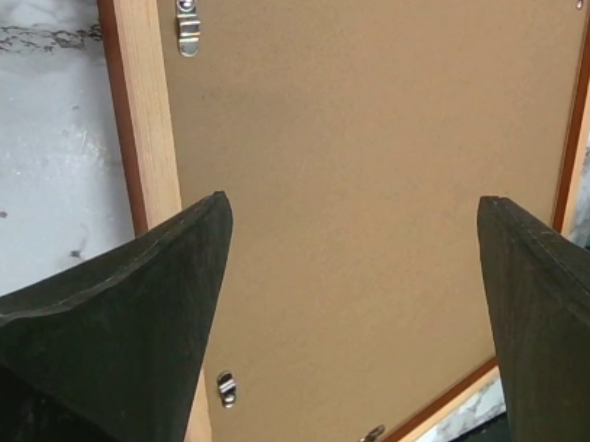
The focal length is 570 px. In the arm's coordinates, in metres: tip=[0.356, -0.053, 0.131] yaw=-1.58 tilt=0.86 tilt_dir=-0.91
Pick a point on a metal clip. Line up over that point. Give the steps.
Metal clip: at (186, 2)
Spot straight below the gripper: (183, 114)
Gap right in the image ≈ 0.006 m
Gap up in the image ≈ 0.043 m
Image right, in the arm's axes = (cos(yaw), sin(yaw)) = (cos(-1.58), sin(-1.58)) = (-0.009, -1.000)
Image up, in the arm's axes = (-sin(yaw), cos(yaw)) = (1.000, -0.009)
Move = gap right × image right + gap up × image up = 0.006 × (-0.009, -1.000) + 0.043 × (1.000, -0.009) = (0.043, -0.006) m
Goal = tip + move = (0.356, -0.053) + (0.043, -0.006) = (0.399, -0.059) m
Length of the move = √(0.043² + (-0.006)²) = 0.043 m
Lined up before the move (within 0.02 m)? 0.043 ≥ 0.02, so no
